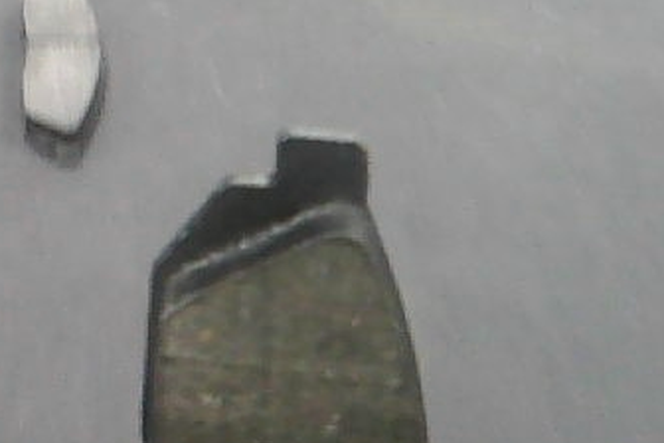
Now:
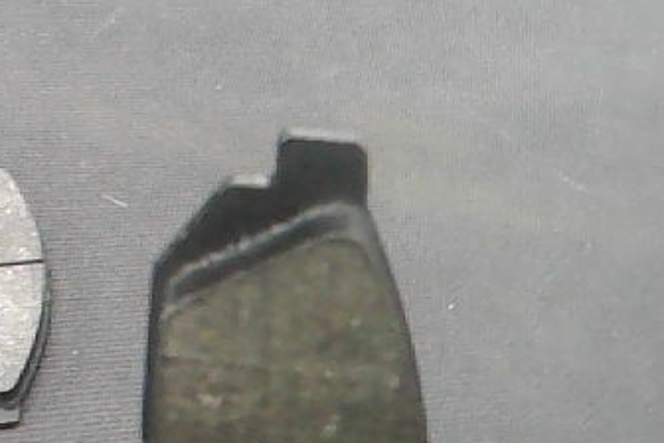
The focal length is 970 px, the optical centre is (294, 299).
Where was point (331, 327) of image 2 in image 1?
moved
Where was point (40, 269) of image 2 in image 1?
[98, 46]
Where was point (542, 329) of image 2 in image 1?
[518, 122]
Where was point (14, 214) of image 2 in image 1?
[76, 3]
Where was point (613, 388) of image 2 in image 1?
[575, 168]
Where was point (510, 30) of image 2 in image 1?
out of view
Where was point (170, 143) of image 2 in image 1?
out of view
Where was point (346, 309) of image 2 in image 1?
moved
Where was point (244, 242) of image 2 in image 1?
moved
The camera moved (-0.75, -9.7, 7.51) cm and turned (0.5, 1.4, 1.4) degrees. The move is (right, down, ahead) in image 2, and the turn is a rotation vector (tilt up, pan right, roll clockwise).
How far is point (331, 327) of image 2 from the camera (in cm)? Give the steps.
In image 1: it moved, so can't triangulate
Depth by eye ≈ 11.5 cm
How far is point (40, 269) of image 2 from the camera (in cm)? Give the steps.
In image 1: (98, 46)
Lens distortion: small
Corrected for the turn = (98, 46) rotated by (-0.5, -1.4, -1.4) degrees = (68, 59)
Disparity in y = 59 − 269 = -210 px
Pixels from centre = 59 − 299 = -240 px
Depth = (focal length × move down − pixels from centre × move ahead) ÷ disparity = (970 × (-9.7) − (-240) × 7.51) ÷ (-210) = (-9409 − (-1802.4)) ÷ (-210) = -7606.6 ÷ (-210) = 36.2 cm
